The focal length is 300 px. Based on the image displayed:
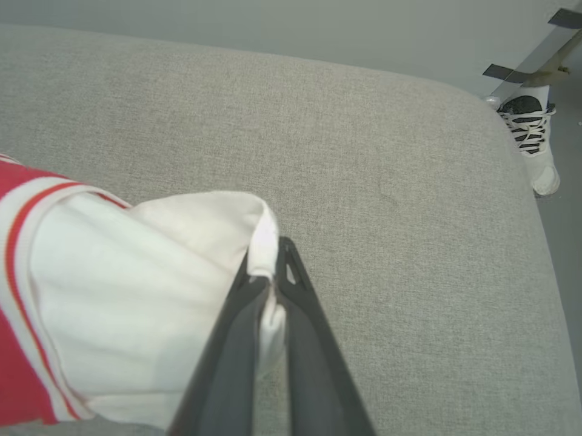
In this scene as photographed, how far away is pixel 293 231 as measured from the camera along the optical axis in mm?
223

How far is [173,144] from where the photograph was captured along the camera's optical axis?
0.234 meters

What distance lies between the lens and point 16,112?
0.724 feet

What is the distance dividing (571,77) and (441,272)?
47.81 inches

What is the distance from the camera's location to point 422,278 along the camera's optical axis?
0.232 m

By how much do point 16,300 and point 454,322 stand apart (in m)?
0.255

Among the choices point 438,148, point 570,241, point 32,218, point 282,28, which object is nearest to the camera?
point 32,218

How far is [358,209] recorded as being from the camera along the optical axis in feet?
0.794

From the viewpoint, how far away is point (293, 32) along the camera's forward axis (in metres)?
0.443

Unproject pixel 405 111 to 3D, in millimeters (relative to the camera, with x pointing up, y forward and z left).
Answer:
(104, 302, -112)

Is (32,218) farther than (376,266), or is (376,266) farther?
(376,266)

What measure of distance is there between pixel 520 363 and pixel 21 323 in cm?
30.0

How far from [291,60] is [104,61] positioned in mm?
186

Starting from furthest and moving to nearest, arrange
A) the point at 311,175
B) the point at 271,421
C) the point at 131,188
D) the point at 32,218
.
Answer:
the point at 311,175
the point at 131,188
the point at 271,421
the point at 32,218

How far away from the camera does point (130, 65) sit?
26.6cm

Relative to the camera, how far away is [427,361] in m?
0.210

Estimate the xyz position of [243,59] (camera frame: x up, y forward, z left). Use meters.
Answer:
(0.163, 0.298, 0.048)

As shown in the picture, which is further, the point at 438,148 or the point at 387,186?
the point at 438,148

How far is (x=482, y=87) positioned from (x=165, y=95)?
1.596 feet

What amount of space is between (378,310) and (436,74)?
16.69 inches

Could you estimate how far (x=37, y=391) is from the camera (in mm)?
98

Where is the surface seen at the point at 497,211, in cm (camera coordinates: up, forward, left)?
(0.6, 27.7, -18.1)

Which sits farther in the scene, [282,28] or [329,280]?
[282,28]
